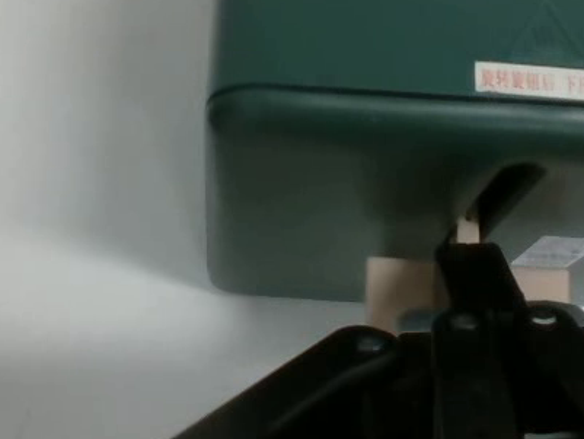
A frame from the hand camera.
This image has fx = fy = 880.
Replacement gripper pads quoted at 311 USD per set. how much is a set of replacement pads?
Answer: 311 USD
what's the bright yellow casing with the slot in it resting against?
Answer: The casing with the slot is dark green, not bright yellow, and it's against a pale grey-white surface.
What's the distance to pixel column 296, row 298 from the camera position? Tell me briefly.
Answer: Pixel column 296, row 298 sits 30.3 centimeters from the camera.
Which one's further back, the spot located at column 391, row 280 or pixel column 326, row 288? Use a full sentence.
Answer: Given the spot located at column 391, row 280 and pixel column 326, row 288, the farther one from the lens is pixel column 326, row 288.
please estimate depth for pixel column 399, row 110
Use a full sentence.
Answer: In this image, the depth of pixel column 399, row 110 is roughly 16.2 centimeters.
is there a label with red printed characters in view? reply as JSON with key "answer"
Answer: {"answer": "yes"}
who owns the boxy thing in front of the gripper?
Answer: Can't tell who owns it from a photo.
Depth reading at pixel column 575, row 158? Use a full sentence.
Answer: The distance from the camera to pixel column 575, row 158 is 16.8 centimeters.
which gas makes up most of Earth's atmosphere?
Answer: Nitrogen
